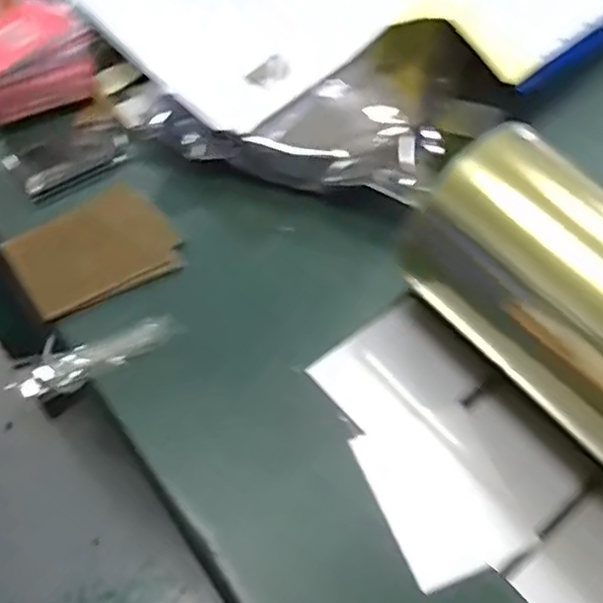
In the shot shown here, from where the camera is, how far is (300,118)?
493mm

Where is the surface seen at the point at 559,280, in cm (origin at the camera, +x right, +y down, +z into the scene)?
(17.2, -1.2, 42.5)

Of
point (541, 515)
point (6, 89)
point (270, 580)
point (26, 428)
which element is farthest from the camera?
point (26, 428)

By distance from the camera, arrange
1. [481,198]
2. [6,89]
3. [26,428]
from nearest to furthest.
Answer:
[481,198] → [6,89] → [26,428]

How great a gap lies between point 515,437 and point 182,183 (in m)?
0.314

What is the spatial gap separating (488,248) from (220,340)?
0.660 ft

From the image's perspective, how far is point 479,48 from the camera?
1.582ft

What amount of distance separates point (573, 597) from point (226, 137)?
0.395 metres

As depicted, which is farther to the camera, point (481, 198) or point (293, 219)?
point (293, 219)

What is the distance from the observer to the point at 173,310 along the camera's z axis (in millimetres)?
452

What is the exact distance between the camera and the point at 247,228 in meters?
0.480

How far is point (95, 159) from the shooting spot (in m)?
0.514

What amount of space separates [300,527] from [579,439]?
0.699 ft

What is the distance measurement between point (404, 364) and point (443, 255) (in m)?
0.078

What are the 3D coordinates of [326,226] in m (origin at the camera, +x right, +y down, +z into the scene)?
(0.019, -0.055, 0.489)

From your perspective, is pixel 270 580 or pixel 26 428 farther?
pixel 26 428

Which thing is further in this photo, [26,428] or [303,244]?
[26,428]

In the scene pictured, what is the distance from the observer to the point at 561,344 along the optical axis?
16.81 inches

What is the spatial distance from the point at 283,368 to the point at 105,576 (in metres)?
0.738

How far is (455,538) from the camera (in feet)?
1.178

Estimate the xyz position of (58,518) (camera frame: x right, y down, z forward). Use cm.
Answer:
(-42.9, 38.5, 103.4)

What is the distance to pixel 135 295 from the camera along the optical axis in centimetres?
44.4

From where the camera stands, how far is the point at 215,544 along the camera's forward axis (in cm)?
45.8
